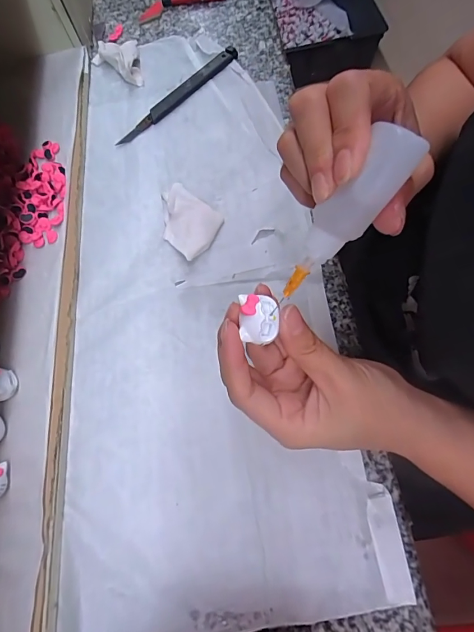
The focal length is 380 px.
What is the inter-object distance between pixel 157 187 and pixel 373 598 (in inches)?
13.08

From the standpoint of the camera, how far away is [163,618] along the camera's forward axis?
26.5 cm

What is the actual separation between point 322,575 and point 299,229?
233 millimetres

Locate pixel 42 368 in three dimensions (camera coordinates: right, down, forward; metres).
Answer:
(-0.151, 0.036, 0.290)

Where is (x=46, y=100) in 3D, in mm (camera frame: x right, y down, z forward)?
(-206, -235, 355)

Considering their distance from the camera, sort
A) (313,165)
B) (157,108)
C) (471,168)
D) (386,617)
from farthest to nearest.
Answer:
(157,108), (386,617), (471,168), (313,165)

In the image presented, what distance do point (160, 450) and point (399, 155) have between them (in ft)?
0.79

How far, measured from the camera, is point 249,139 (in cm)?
34.8

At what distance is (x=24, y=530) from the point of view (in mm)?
269

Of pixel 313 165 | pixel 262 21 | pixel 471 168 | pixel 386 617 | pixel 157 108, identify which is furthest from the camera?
pixel 262 21

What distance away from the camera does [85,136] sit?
348 millimetres

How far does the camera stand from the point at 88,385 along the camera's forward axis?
0.981 ft

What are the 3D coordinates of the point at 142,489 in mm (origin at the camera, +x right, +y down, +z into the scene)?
(-69, 114, 285)

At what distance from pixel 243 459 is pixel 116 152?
29.2 cm

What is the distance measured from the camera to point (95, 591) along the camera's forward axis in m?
0.27

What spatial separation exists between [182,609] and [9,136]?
0.41 meters

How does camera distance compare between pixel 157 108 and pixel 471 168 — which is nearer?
pixel 471 168

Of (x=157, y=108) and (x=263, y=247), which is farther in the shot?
(x=157, y=108)

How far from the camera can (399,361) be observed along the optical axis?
1.117 feet

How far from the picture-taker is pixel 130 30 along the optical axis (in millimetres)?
399

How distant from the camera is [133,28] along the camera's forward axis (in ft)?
1.32

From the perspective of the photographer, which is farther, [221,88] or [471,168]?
[221,88]

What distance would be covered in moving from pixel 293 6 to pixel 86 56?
1816 millimetres
